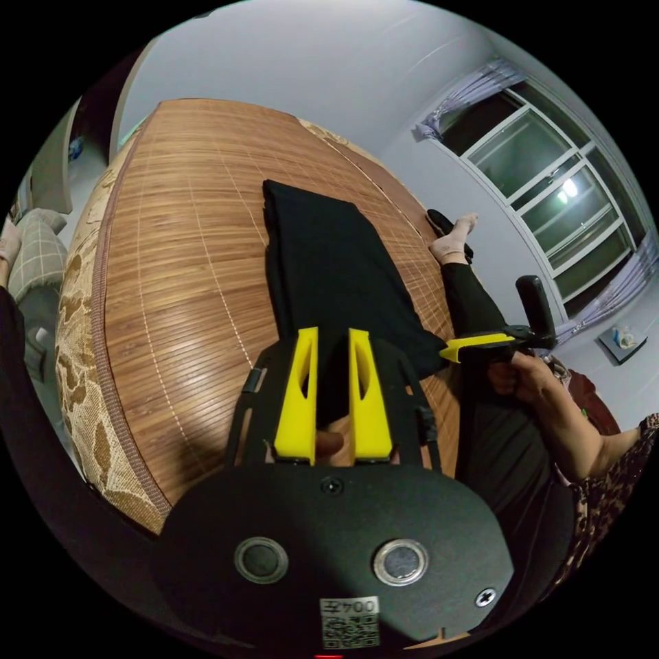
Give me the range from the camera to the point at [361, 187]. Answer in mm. 562 mm.
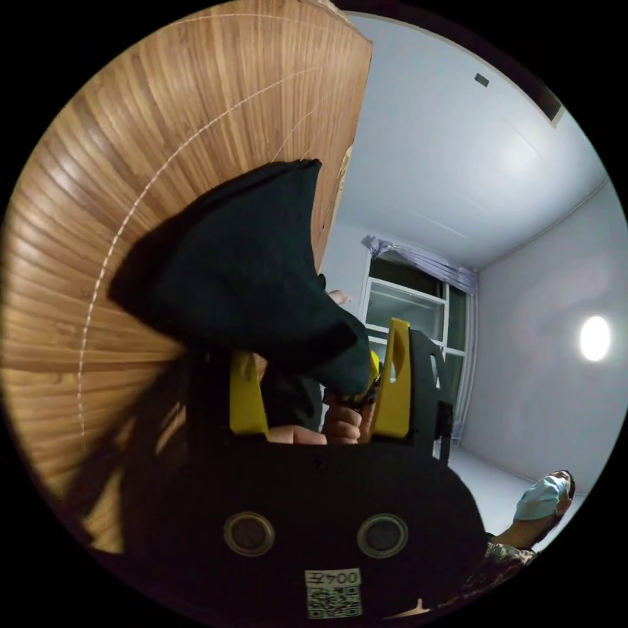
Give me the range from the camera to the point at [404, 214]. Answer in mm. 2254 mm.
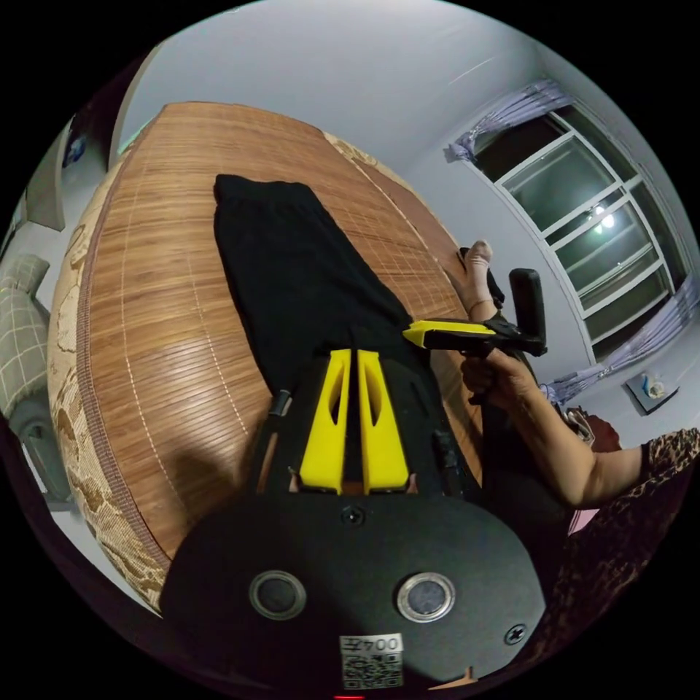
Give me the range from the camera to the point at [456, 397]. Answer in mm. 392 mm.
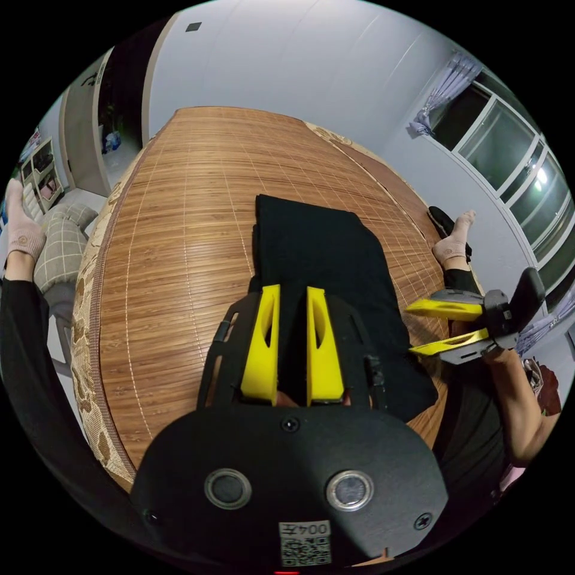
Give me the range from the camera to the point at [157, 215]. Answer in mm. 188 mm.
